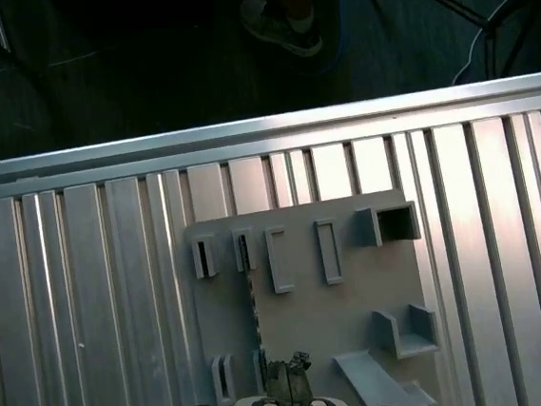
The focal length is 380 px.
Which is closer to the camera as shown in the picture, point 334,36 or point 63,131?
point 63,131

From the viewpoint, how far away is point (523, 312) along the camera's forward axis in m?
0.36

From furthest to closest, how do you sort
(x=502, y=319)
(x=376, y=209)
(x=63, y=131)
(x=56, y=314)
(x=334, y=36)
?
(x=334, y=36) > (x=63, y=131) > (x=502, y=319) > (x=56, y=314) > (x=376, y=209)

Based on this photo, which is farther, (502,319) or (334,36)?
(334,36)

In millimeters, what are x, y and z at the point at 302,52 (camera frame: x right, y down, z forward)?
(101, -475, 1209)

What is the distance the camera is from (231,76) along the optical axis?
3.886 feet

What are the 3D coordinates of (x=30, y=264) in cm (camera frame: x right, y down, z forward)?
(-22.4, 5.8, 34.0)

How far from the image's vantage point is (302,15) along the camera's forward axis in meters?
1.11

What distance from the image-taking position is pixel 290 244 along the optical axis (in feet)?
1.13

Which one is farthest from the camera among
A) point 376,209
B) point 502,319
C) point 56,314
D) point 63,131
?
point 63,131

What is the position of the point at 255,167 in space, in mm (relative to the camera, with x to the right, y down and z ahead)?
(-15, -33, 359)

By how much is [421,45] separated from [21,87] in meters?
1.28

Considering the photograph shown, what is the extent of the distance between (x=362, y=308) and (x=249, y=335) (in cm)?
10.7

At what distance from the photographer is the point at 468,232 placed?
1.191 feet

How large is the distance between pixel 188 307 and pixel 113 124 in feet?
3.15

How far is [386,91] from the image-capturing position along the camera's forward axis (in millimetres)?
1206

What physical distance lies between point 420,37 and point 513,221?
1.06 m

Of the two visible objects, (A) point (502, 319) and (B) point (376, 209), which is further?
(A) point (502, 319)

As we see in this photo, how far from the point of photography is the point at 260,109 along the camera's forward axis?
3.854 feet

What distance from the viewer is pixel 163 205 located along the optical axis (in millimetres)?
352

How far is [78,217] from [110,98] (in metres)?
0.93

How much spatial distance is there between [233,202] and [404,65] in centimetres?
107.1

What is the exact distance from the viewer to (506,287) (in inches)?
14.16
